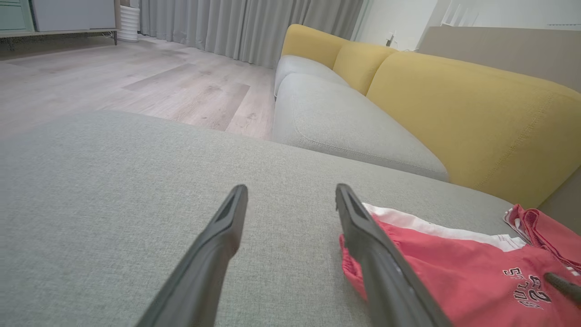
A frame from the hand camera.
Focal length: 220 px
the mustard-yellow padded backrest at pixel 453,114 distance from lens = 81.7 cm
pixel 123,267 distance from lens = 17.9 cm
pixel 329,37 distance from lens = 254.5 cm
